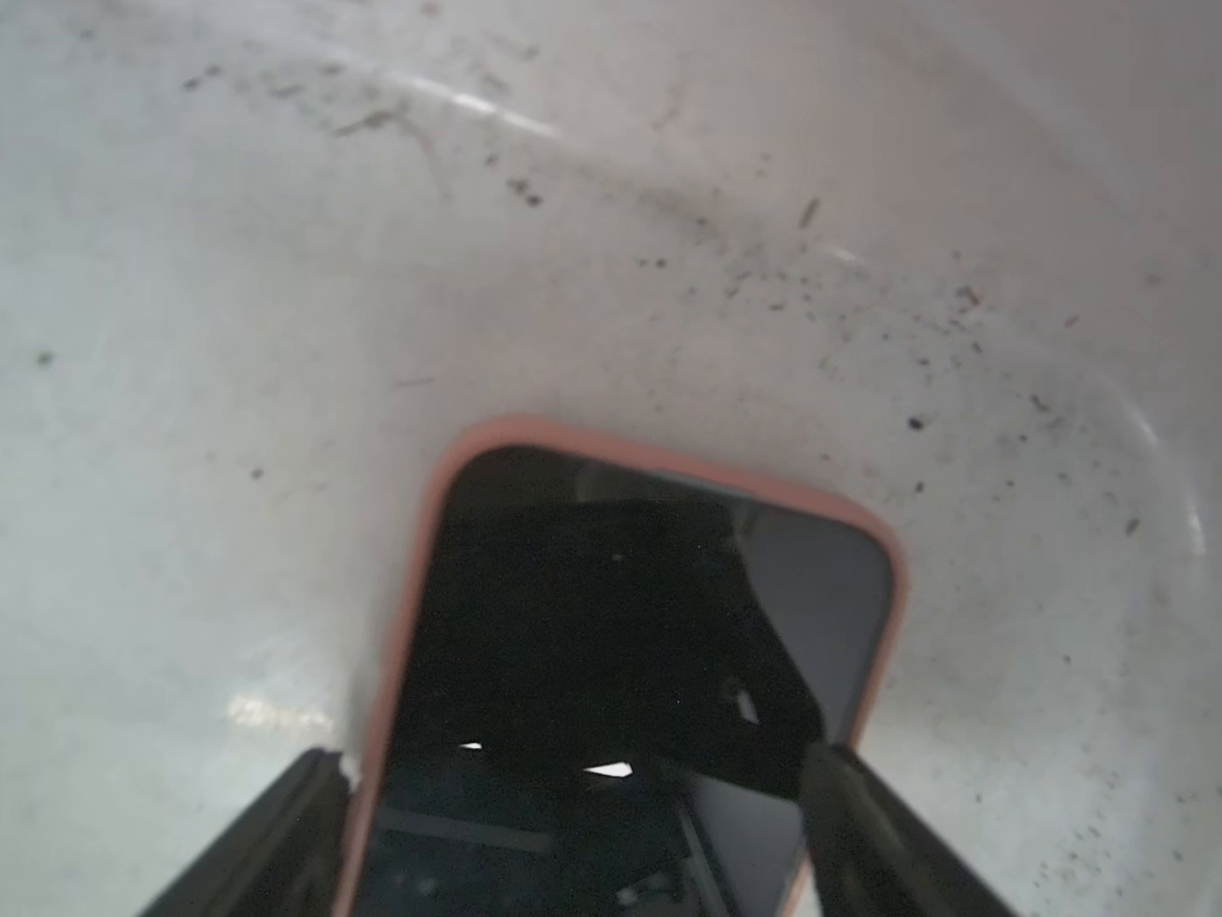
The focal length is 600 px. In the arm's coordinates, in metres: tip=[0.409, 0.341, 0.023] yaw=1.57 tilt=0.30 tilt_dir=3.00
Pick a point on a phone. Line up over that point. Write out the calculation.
Phone: pixel (624, 636)
Spot straight below the gripper: (583, 739)
Offset right in the picture ≈ 0.007 m
Offset up in the picture ≈ 0.016 m
Picture right, in the arm's axes = (cos(yaw), sin(yaw)) = (cos(1.57), sin(1.57)) = (0.001, 1.000)
Picture up, in the arm's axes = (-sin(yaw), cos(yaw)) = (-1.000, 0.001)
Move = offset right × picture right + offset up × picture up = 0.007 × (0.001, 1.000) + 0.016 × (-1.000, 0.001) = (-0.016, 0.007) m
Target = tip + move = (0.409, 0.341) + (-0.016, 0.007) = (0.393, 0.348) m
Length of the move = √((-0.016)² + 0.007²) = 0.017 m
Lined up already (within 0.02 m)? 0.017 < 0.02, so yes
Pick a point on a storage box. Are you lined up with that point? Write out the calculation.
Storage box: pixel (201, 267)
Spot straight below the gripper: (583, 739)
Offset right in the picture ≈ -0.053 m
Offset up in the picture ≈ 0.069 m
Picture right, in the arm's axes = (cos(yaw), sin(yaw)) = (cos(1.57), sin(1.57)) = (0.001, 1.000)
Picture up, in the arm's axes = (-sin(yaw), cos(yaw)) = (-1.000, 0.001)
Move = offset right × picture right + offset up × picture up = -0.053 × (0.001, 1.000) + 0.069 × (-1.000, 0.001) = (-0.069, -0.053) m
Target = tip + move = (0.409, 0.341) + (-0.069, -0.053) = (0.340, 0.288) m
Length of the move = √((-0.069)² + (-0.053)²) = 0.087 m
Lined up (within 0.02 m)? 0.087 ≥ 0.02, so no
